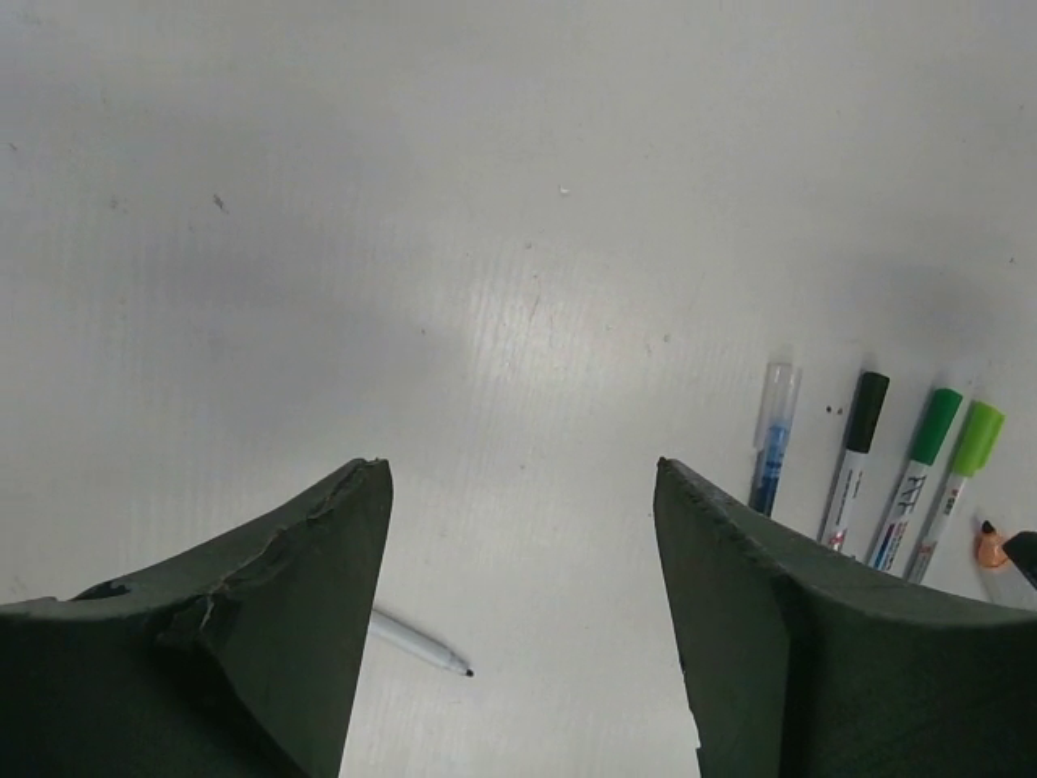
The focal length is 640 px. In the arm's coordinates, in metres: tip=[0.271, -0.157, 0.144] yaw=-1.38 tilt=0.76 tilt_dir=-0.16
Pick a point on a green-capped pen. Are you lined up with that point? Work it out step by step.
Green-capped pen: pixel (984, 420)
Where the gripper would land if lowered straight down: (431, 388)
Error right in the picture: about 0.300 m
Error up in the picture: about -0.030 m
Picture right, in the arm's axes = (cos(yaw), sin(yaw)) = (cos(-1.38), sin(-1.38)) = (0.190, -0.982)
Picture up, in the arm's axes = (-sin(yaw), cos(yaw)) = (0.982, 0.190)
Move = error right * picture right + error up * picture up = 0.300 * (0.190, -0.982) + (-0.030) * (0.982, 0.190) = (0.028, -0.300) m
Target = tip + move = (0.271, -0.157) + (0.028, -0.300) = (0.299, -0.457) m
Length of the move = sqrt(0.028^2 + (-0.300)^2) = 0.301 m
Lined up (within 0.02 m)? 0.301 >= 0.02, so no
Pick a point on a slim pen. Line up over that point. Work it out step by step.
Slim pen: pixel (872, 384)
Where the gripper would land if lowered straight down: (431, 388)
Error right in the picture: about 0.223 m
Error up in the picture: about -0.007 m
Picture right, in the arm's axes = (cos(yaw), sin(yaw)) = (cos(-1.38), sin(-1.38)) = (0.190, -0.982)
Picture up, in the arm's axes = (-sin(yaw), cos(yaw)) = (0.982, 0.190)
Move = error right * picture right + error up * picture up = 0.223 * (0.190, -0.982) + (-0.007) * (0.982, 0.190) = (0.035, -0.220) m
Target = tip + move = (0.271, -0.157) + (0.035, -0.220) = (0.306, -0.377) m
Length of the move = sqrt(0.035^2 + (-0.220)^2) = 0.223 m
Lined up before the move (within 0.02 m)? 0.223 >= 0.02, so no
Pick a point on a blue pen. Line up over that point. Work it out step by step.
Blue pen: pixel (783, 373)
Where the gripper would land if lowered straight down: (431, 388)
Error right in the picture: about 0.174 m
Error up in the picture: about -0.001 m
Picture right, in the arm's axes = (cos(yaw), sin(yaw)) = (cos(-1.38), sin(-1.38)) = (0.190, -0.982)
Picture up, in the arm's axes = (-sin(yaw), cos(yaw)) = (0.982, 0.190)
Move = error right * picture right + error up * picture up = 0.174 * (0.190, -0.982) + (-0.001) * (0.982, 0.190) = (0.032, -0.171) m
Target = tip + move = (0.271, -0.157) + (0.032, -0.171) = (0.303, -0.328) m
Length of the move = sqrt(0.032^2 + (-0.171)^2) = 0.174 m
Lined up before the move (within 0.02 m)? 0.174 >= 0.02, so no
